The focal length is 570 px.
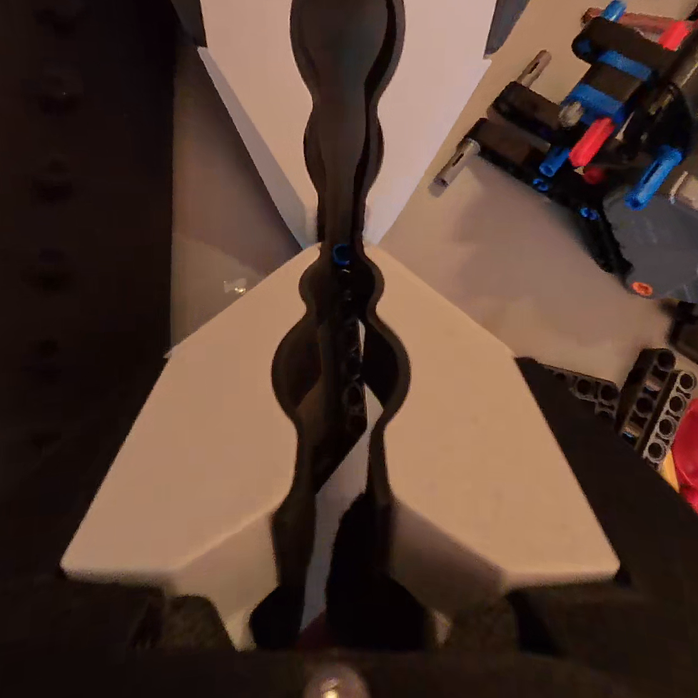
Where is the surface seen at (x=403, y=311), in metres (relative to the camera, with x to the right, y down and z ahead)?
(0.010, -0.008, 0.106)

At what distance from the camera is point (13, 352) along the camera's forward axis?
0.444ft

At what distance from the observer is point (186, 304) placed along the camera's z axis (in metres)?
0.162

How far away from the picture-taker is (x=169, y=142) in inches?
6.08

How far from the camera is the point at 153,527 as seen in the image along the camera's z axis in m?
0.069

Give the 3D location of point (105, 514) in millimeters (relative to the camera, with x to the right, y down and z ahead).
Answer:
(-30, 19, 71)

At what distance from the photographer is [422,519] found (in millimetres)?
71

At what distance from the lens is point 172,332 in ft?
0.528

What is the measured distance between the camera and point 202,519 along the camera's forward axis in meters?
0.070

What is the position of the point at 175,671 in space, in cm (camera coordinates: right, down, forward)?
(-1.6, 2.8, 5.4)

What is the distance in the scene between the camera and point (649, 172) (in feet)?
0.428

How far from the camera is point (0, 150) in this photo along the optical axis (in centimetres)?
13.4
